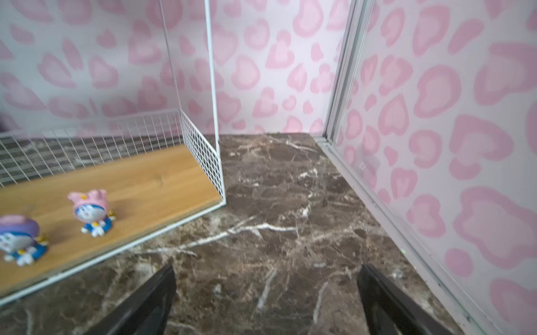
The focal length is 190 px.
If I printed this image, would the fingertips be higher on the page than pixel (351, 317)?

Yes.

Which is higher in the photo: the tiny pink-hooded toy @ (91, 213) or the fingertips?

The tiny pink-hooded toy @ (91, 213) is higher in the photo.

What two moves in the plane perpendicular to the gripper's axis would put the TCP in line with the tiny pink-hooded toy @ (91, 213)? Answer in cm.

Move the gripper 19.2 cm left and 4.5 cm down.

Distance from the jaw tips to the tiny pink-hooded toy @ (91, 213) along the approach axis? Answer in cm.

Roughly 9.8 cm ahead of the tips.

